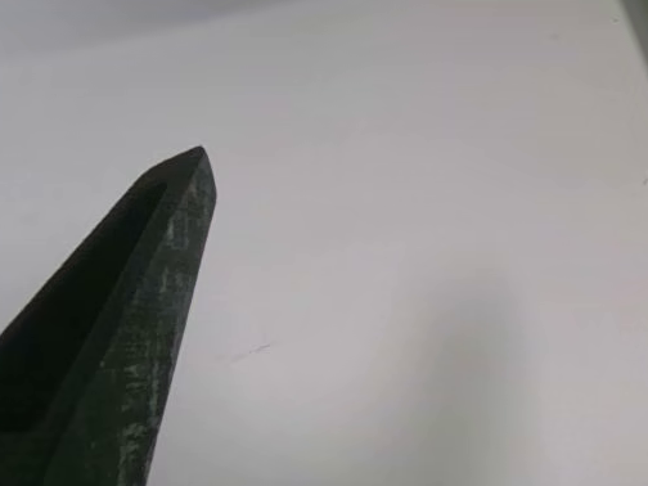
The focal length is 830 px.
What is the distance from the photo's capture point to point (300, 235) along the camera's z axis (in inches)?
10.21

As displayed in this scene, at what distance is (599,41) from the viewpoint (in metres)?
0.266

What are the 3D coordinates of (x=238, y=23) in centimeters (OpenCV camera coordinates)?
(-2.9, -7.8, 29.9)

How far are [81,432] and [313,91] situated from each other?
8.35 inches

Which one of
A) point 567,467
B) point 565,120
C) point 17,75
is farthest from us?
point 17,75

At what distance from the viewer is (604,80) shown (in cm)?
26.0

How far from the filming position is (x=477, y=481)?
21.9 centimetres

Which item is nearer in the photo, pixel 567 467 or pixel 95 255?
pixel 95 255

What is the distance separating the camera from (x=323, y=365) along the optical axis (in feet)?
0.790

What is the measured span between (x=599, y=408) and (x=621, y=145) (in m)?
0.083

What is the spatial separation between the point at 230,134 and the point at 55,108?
0.064 metres

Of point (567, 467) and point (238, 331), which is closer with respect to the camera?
point (567, 467)

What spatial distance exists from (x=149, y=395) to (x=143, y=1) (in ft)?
0.791

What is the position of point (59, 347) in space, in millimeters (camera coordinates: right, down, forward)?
(-25, 10, 86)

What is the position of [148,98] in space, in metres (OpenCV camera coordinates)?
(-0.058, -0.050, 0.293)

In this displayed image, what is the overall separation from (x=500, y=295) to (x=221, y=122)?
11.0cm

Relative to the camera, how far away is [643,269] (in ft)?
0.760

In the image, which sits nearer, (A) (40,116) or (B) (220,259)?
(B) (220,259)

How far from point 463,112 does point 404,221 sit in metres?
0.043

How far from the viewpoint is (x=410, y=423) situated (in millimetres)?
229

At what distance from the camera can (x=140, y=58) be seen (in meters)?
0.301

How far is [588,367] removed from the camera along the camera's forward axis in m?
0.224

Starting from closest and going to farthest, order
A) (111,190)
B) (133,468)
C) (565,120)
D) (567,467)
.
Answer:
1. (133,468)
2. (567,467)
3. (565,120)
4. (111,190)
